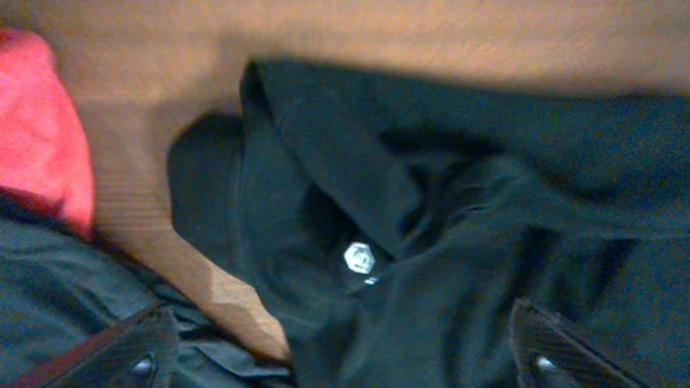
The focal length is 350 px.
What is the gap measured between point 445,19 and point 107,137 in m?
0.271

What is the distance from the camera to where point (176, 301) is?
0.266 m

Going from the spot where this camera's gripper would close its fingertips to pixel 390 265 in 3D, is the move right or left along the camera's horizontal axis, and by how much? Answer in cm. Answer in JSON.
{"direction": "right", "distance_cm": 3.4}

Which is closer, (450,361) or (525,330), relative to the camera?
(525,330)

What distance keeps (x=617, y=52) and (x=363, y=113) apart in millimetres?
211

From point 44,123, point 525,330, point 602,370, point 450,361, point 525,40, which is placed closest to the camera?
point 602,370

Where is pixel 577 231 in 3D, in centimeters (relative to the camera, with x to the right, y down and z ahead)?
(19.0, 3.0, 28.5)

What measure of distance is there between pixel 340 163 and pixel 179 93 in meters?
0.132

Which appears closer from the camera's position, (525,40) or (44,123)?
(44,123)

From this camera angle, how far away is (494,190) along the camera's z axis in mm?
262

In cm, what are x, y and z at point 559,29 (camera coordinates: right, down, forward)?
(16.7, -13.0, 27.2)

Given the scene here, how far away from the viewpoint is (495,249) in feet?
0.936

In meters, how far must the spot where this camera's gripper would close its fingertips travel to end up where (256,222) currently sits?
0.160

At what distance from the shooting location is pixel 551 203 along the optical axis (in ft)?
0.901

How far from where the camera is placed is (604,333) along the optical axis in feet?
0.981

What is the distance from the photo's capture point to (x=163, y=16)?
0.254 metres

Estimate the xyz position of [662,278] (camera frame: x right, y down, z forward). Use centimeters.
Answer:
(27.0, 7.2, 29.6)

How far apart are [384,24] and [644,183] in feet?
0.799

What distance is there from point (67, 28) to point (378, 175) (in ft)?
0.818

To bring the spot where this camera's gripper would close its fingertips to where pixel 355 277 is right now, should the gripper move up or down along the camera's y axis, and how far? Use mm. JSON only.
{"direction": "down", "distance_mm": 27}

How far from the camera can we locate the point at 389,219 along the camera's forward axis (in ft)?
0.829

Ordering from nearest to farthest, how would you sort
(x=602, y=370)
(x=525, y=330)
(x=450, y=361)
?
1. (x=602, y=370)
2. (x=525, y=330)
3. (x=450, y=361)

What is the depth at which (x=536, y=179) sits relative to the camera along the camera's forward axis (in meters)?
0.271

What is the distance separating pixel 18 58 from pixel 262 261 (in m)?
0.205

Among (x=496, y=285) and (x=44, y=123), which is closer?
(x=44, y=123)

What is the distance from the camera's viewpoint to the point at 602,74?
0.278m

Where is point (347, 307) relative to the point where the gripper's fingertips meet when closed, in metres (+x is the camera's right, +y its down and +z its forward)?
(0.002, 0.057, 0.187)
